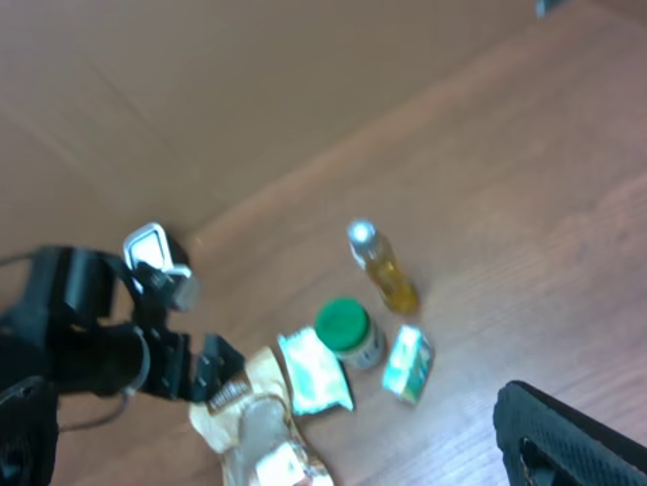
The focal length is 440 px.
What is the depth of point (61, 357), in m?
0.357
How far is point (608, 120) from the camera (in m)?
0.593
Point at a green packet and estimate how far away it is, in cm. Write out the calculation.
Location: (409, 363)
Edge pixels: (398, 395), (421, 332)
Apparent size = sqrt((421 - 398)**2 + (395 - 332)**2) = 67 px
Real size ~ 7.6 cm
Distance = focal length * real size / apparent size = 440 * 7.6 / 67 = 49.9 cm
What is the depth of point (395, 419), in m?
0.520
